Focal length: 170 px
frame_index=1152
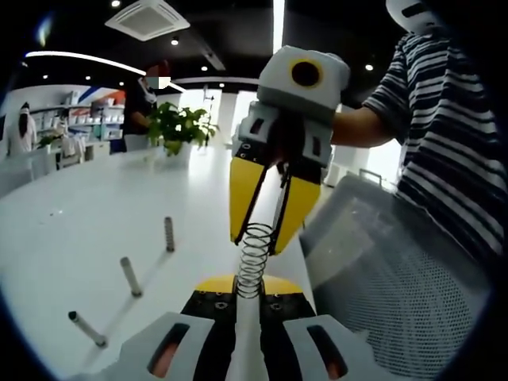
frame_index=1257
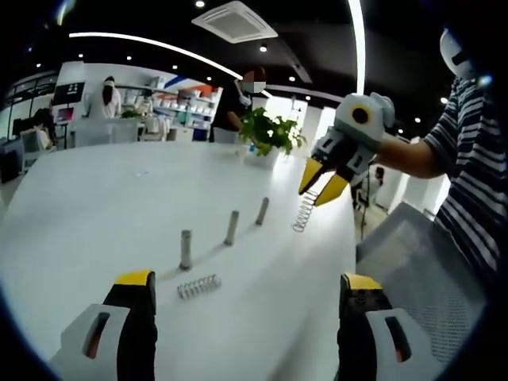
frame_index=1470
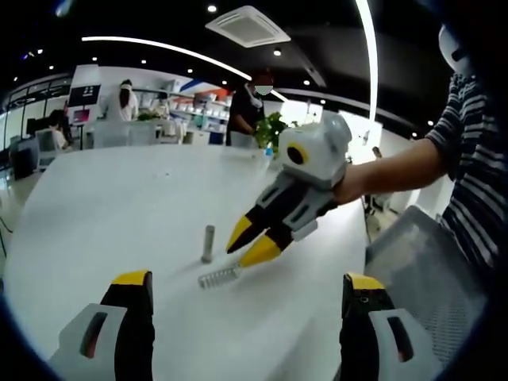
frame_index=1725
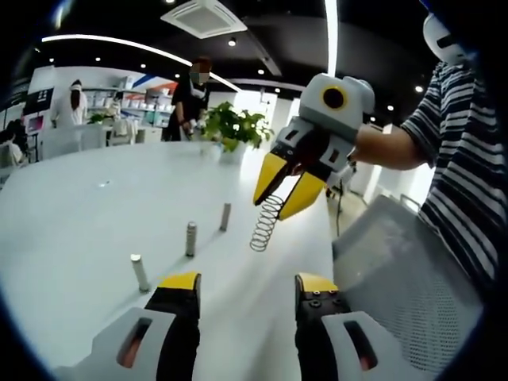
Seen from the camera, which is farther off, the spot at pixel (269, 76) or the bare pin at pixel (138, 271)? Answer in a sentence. Between the bare pin at pixel (138, 271) and the spot at pixel (269, 76), the one that lies farther from the camera is the spot at pixel (269, 76).
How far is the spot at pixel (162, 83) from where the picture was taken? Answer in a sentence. The spot at pixel (162, 83) sits 3594 mm from the camera.
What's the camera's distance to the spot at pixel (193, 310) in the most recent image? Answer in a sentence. The depth of the spot at pixel (193, 310) in the most recent image is 66 mm.
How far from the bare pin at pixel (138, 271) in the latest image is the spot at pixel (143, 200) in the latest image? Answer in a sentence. Measured in 3D, the distance from the spot at pixel (143, 200) in the latest image to the bare pin at pixel (138, 271) in the latest image is 247 mm.
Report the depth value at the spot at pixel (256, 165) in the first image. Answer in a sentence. The estimated depth of the spot at pixel (256, 165) in the first image from the camera is 100 mm.
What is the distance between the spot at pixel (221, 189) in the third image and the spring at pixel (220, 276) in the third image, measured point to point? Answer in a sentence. A string stretched from the spot at pixel (221, 189) in the third image to the spring at pixel (220, 276) in the third image would measure 316 mm.
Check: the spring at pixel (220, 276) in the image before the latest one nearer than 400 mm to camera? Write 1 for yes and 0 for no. 1
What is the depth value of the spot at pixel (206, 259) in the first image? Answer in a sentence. The spot at pixel (206, 259) in the first image has a depth from the camera of 241 mm.
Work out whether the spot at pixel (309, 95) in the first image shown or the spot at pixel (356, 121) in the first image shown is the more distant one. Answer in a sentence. Between the spot at pixel (309, 95) in the first image shown and the spot at pixel (356, 121) in the first image shown, the greater distance from the camera belongs to the spot at pixel (356, 121) in the first image shown.
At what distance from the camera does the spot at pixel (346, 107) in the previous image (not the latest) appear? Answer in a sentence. The distance between the camera and the spot at pixel (346, 107) in the previous image (not the latest) comes out to 3871 mm.
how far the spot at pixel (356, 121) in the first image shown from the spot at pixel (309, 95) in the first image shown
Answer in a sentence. The actual distance between the spot at pixel (356, 121) in the first image shown and the spot at pixel (309, 95) in the first image shown is close to 206 mm.
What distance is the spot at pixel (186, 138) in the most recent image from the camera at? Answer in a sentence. In camera coordinates, the spot at pixel (186, 138) in the most recent image has a depth of 1389 mm.
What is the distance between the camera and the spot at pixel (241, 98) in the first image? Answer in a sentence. From the lens, the spot at pixel (241, 98) in the first image is about 4244 mm away.
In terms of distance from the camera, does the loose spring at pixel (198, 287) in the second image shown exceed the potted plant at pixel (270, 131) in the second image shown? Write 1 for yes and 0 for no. 0
